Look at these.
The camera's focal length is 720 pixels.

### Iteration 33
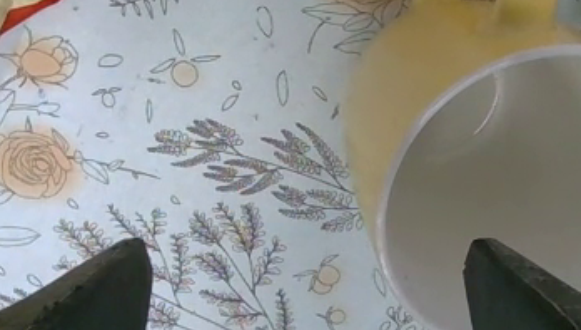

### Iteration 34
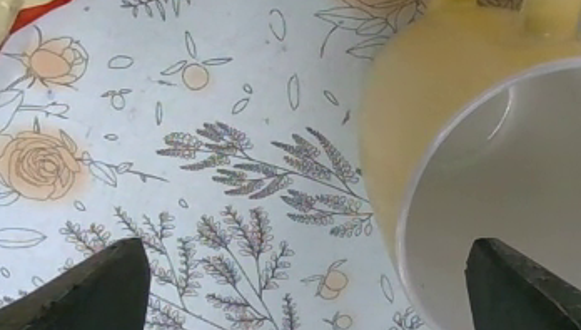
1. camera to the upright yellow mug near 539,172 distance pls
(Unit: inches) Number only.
9
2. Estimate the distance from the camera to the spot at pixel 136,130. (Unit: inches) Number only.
10
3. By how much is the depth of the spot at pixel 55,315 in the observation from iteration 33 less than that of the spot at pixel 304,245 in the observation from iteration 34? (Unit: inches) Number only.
7
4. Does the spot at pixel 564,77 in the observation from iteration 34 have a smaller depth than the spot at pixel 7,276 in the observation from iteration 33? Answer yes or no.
Yes.
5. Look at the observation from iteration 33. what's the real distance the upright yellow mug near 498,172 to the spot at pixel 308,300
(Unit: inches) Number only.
4
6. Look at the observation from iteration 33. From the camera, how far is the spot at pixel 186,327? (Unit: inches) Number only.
12
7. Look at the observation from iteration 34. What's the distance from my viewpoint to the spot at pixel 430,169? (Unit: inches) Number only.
11
